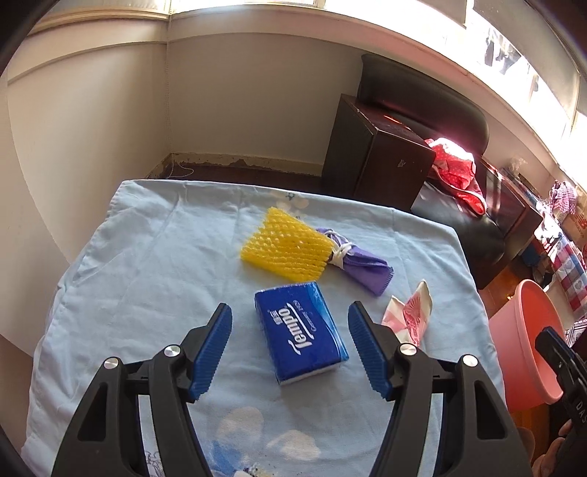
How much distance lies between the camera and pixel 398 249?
0.883 feet

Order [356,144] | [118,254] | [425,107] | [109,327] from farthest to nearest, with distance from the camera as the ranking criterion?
1. [425,107]
2. [356,144]
3. [118,254]
4. [109,327]

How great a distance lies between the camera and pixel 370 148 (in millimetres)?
479

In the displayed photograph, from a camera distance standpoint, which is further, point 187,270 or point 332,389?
point 187,270

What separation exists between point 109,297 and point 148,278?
0.05m

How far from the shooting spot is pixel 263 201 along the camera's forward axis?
27.7 centimetres

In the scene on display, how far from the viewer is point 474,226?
619mm

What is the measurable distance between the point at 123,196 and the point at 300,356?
287mm

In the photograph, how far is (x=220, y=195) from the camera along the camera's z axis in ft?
0.90

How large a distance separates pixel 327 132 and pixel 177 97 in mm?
864

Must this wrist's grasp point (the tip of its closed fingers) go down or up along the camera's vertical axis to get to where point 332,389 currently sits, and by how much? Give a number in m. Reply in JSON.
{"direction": "down", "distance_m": 0.076}

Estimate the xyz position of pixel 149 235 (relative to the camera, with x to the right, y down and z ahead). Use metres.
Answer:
(-0.163, -0.015, 0.224)

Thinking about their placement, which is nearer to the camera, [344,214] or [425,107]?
[344,214]

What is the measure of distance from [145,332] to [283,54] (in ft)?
3.86

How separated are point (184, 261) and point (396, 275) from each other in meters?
0.23

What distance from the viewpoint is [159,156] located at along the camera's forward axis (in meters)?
1.06

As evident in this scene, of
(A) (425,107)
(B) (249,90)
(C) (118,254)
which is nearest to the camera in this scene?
(C) (118,254)

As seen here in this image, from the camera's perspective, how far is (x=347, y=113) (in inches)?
29.40

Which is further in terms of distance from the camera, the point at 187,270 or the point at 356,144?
the point at 356,144

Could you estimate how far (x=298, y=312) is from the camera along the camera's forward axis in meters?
0.17

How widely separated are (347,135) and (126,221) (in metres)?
0.74

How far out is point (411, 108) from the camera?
30.56 inches

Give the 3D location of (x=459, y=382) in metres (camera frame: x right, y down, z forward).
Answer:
(0.059, 0.047, 0.052)

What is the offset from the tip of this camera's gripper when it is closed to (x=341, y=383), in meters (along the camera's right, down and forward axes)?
(0.040, 0.073, 0.024)

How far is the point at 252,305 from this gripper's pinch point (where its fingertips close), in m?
0.07

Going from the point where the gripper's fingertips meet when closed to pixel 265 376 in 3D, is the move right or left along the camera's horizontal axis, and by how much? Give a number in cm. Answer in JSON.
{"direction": "left", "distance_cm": 1.9}

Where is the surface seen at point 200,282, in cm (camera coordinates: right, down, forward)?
(-8.5, 3.2, 19.9)
